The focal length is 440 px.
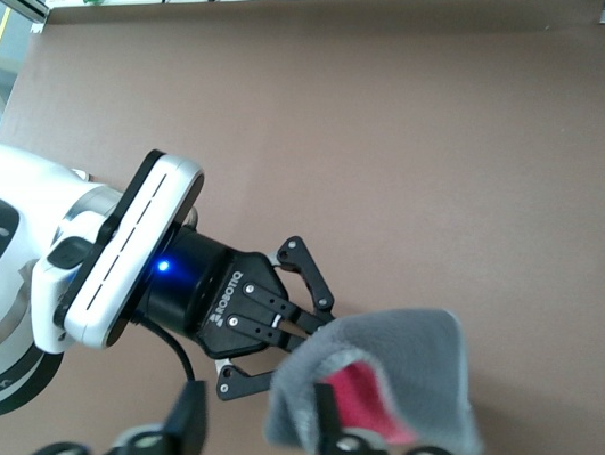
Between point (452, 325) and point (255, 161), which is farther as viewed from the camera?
point (255, 161)

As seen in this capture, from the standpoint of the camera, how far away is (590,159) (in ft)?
1.568

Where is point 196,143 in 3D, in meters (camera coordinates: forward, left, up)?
(0.755, 0.181, 0.144)

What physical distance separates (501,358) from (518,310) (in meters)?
0.055

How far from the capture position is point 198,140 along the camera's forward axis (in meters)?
0.754

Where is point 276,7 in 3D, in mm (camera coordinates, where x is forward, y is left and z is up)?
(737, 43, 362)

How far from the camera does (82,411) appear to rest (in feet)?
2.457

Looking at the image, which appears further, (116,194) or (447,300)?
(447,300)

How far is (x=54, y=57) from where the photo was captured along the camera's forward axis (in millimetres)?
1036

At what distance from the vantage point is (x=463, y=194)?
53.1cm

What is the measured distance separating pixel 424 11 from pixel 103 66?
674 mm

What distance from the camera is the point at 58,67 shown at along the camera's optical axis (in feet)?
3.342

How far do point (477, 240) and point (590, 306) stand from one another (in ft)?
0.421

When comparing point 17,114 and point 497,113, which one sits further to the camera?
point 17,114

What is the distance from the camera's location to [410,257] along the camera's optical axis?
543mm

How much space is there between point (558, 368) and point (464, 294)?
117 mm

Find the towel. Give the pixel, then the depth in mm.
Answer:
(401, 359), 204 mm

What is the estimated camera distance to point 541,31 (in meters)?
0.531
